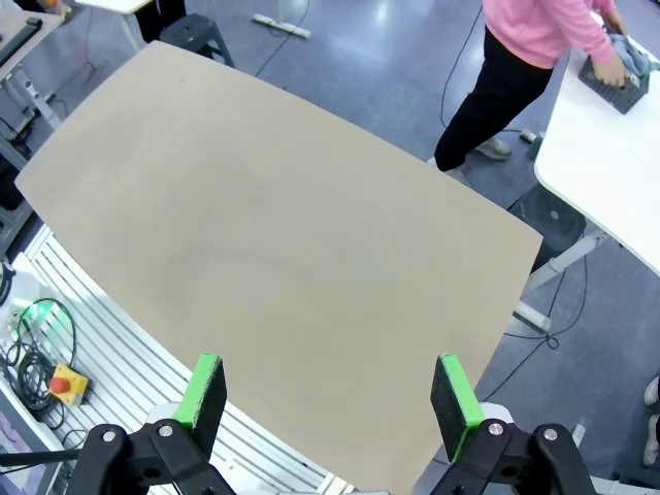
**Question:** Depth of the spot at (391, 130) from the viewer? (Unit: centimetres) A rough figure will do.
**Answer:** roughly 188 centimetres

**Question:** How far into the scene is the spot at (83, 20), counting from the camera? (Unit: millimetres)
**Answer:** roughly 2498 millimetres

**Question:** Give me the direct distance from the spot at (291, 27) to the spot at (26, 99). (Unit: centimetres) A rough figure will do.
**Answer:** roughly 220 centimetres

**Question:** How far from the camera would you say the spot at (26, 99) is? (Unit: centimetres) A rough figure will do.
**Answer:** roughly 207 centimetres

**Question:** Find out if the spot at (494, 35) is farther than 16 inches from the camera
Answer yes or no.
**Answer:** yes

